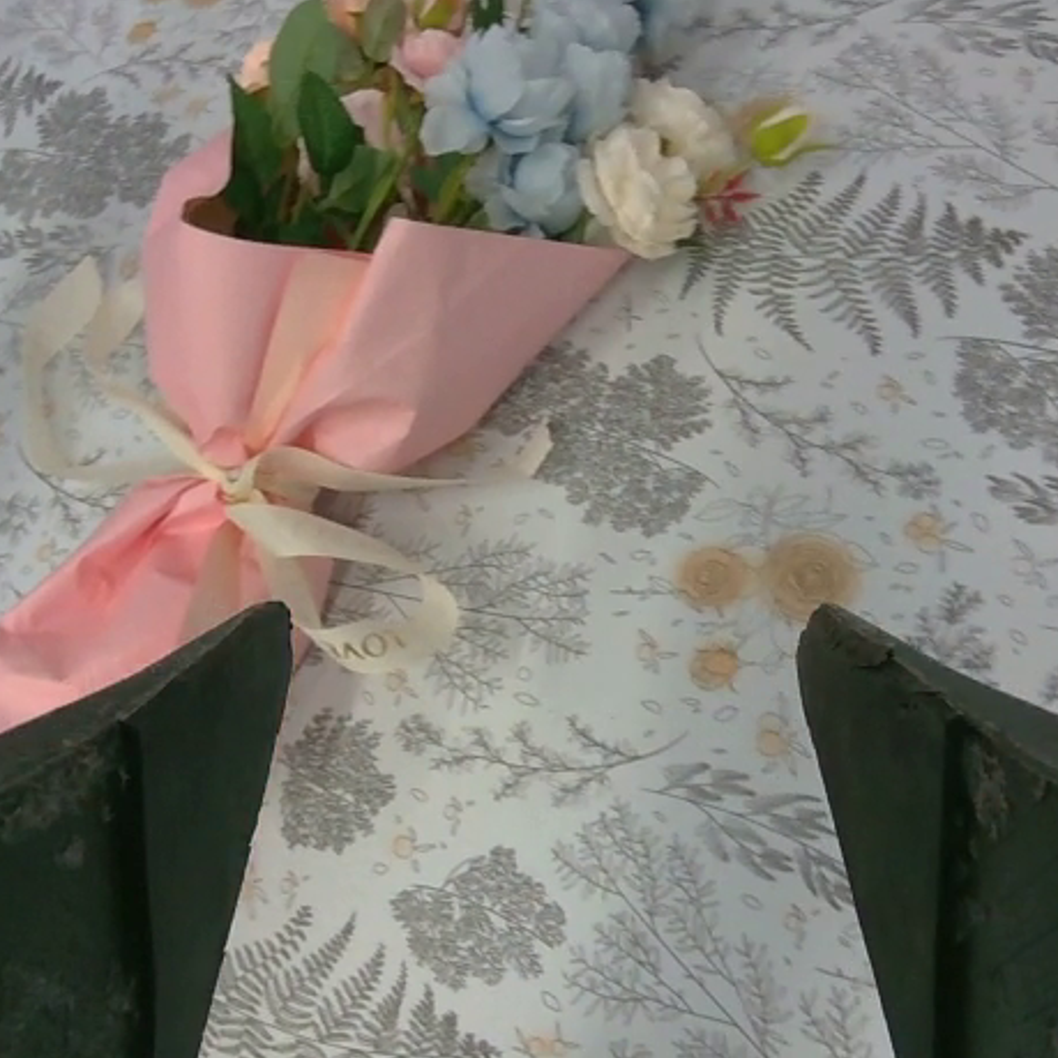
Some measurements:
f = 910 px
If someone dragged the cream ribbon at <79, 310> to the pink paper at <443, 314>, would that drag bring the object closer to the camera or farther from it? Closer.
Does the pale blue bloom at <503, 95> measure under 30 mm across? No.
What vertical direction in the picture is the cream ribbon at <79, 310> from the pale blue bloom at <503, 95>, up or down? Down.
